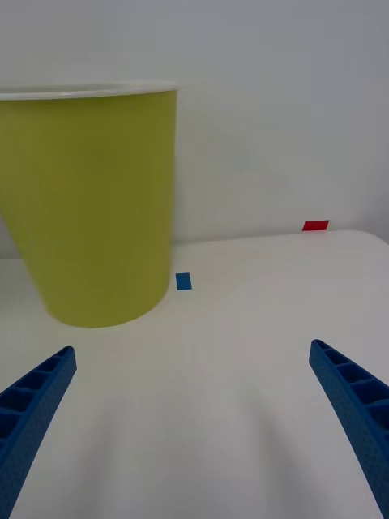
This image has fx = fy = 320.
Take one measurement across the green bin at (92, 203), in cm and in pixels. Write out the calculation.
Physical span ≈ 28.0 cm
Edge pixels: (88, 84), (88, 327)
Apparent span = 327 - 84 = 243 px
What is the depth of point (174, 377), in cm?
29.2
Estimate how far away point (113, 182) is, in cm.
26.0
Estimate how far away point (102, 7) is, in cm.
33.5
